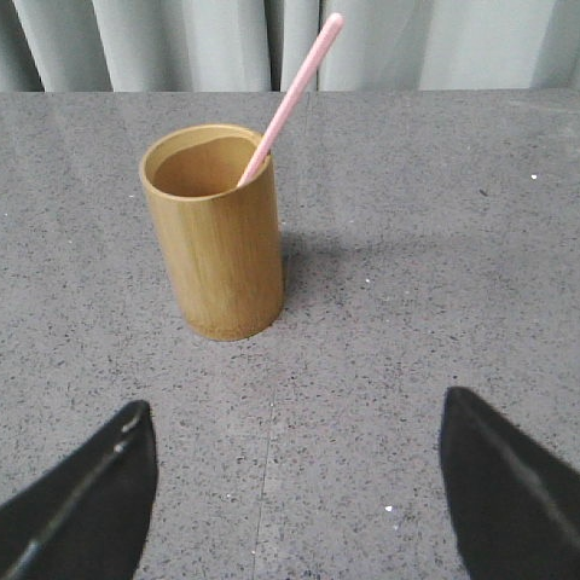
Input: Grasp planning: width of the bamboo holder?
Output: About 7.5 centimeters.
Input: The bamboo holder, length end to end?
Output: About 14.7 centimeters.
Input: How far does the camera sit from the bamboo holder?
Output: About 34.7 centimeters.
